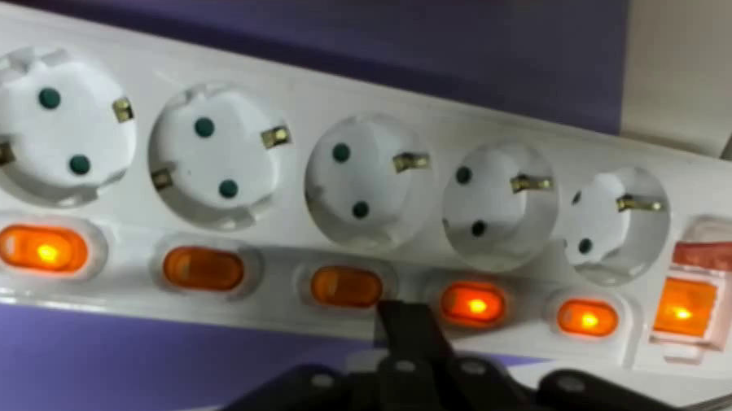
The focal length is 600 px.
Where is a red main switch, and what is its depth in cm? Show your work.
Location: (684, 308)
Edges: (681, 335), (690, 280)
Apparent size = √((690 - 681)² + (335 - 280)²) = 56 px
Physical size ≈ 1.9 cm
Distance = focal length · physical size / apparent size = 600 · 1.9 / 56 = 20.4 cm
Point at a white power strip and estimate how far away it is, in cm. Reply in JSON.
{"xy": [296, 216], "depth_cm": 16.7}
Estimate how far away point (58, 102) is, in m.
0.16
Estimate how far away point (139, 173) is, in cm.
15.4
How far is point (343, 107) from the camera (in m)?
0.16
